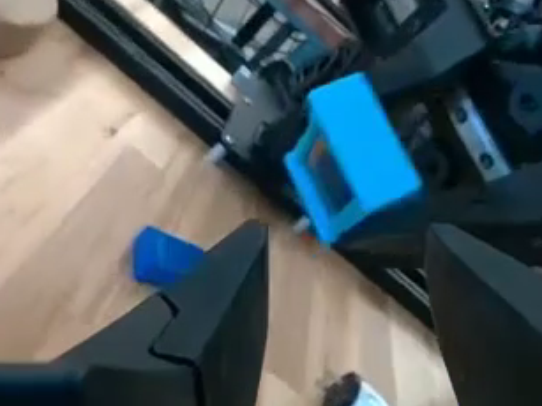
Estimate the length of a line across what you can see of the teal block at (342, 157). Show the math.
True size ≈ 3.7 cm
Endpoints: (309, 95), (374, 218)
Size in the image = √((374 - 309)² + (218 - 95)²) = 139 px
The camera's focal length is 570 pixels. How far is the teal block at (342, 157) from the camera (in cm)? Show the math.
Depth = focal length × true size / size in the image = 570 × 3.7 / 139 = 15.2 cm
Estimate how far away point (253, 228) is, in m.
0.102
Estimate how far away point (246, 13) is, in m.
2.298
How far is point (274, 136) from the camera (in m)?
0.546
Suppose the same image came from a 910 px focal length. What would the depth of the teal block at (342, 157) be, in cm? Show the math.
Depth = focal length × true size / size in the image = 910 × 3.7 / 139 = 24.2 cm
